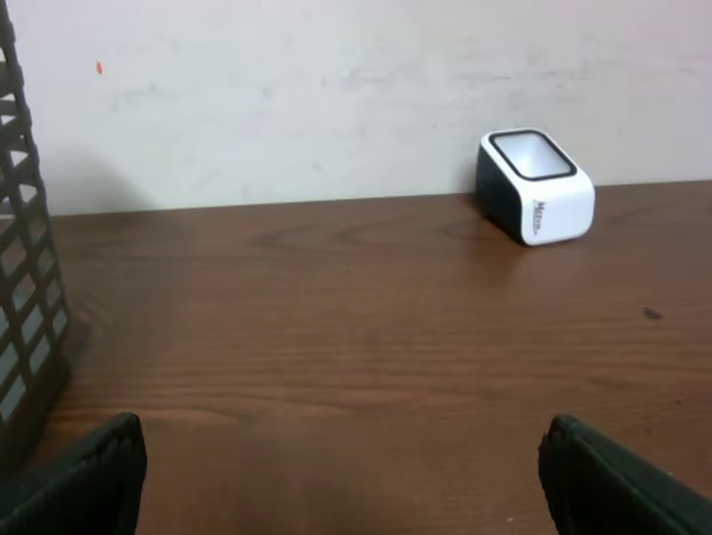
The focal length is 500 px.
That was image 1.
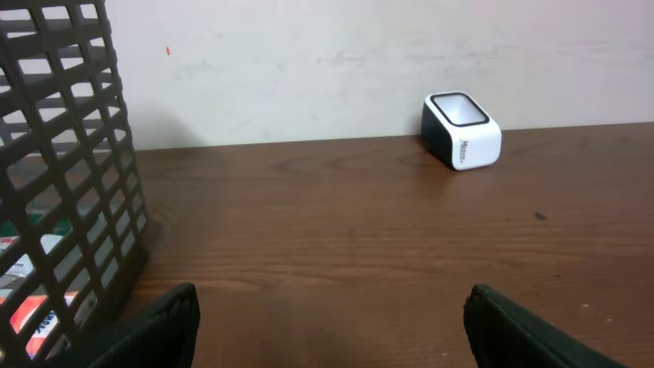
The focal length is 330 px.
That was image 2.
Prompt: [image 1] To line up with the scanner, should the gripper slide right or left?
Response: right

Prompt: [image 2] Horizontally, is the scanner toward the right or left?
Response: right

